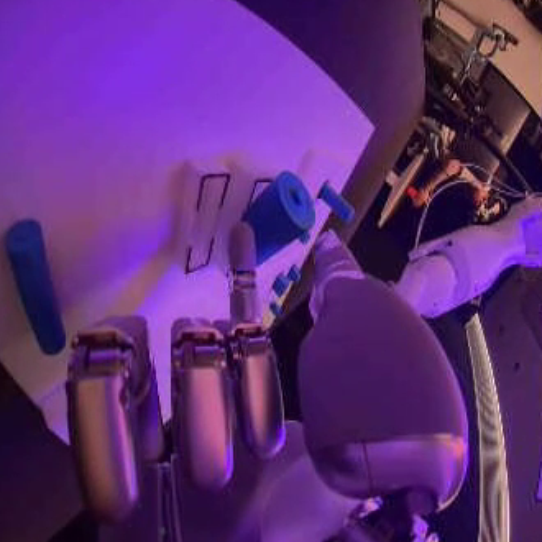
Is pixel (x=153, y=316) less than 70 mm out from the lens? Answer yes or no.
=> no
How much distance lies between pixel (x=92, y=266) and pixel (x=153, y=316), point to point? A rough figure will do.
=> ~66 mm
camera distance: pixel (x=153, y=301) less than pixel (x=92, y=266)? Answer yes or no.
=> no
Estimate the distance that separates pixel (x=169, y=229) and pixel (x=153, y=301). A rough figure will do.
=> ~47 mm
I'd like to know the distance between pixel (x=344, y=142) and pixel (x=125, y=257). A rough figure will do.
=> ~236 mm
